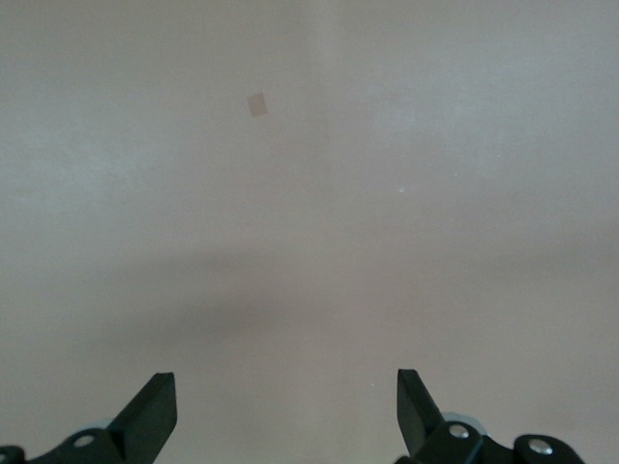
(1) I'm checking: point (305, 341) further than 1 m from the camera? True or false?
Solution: False
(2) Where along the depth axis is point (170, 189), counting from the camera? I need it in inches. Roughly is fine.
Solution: Approximately 22 in
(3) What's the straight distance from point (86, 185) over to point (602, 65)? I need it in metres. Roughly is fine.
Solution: Approximately 0.77 m
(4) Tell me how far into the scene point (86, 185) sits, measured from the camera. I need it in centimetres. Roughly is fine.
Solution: Approximately 57 cm
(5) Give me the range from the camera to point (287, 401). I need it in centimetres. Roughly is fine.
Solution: Approximately 62 cm
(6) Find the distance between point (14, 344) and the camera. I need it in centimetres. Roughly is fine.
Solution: Approximately 61 cm
